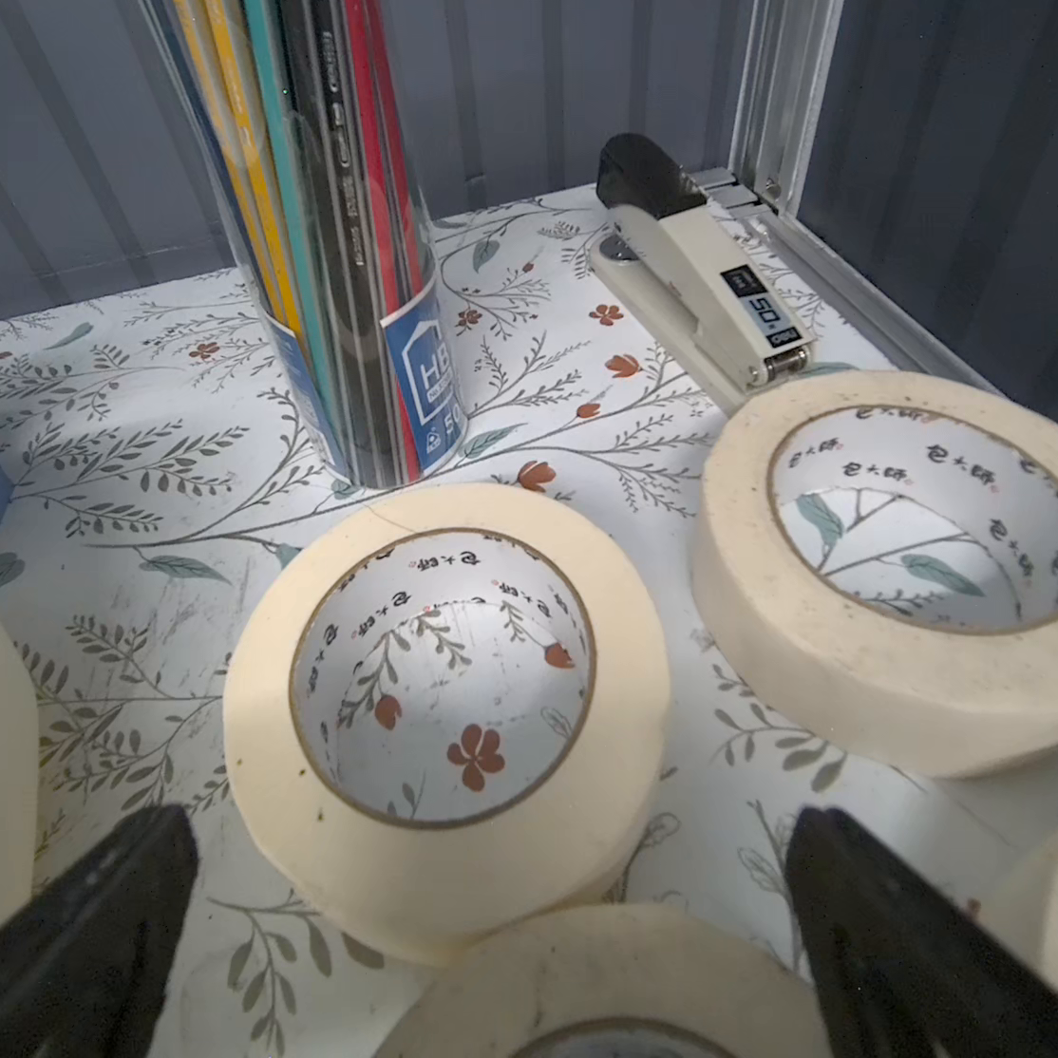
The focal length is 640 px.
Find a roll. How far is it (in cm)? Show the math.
Location: (938, 573)
Edges: (843, 746), (1014, 405)
Span in the image = sqrt((1014 - 843)^2 + (746 - 405)^2) = 381 px
True span ≈ 11.7 cm
Depth = focal length * true span / span in the image = 640 * 11.7 / 381 = 19.7 cm
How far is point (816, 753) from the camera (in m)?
0.18
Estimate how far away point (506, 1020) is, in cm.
11.9
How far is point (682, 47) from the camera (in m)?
0.42
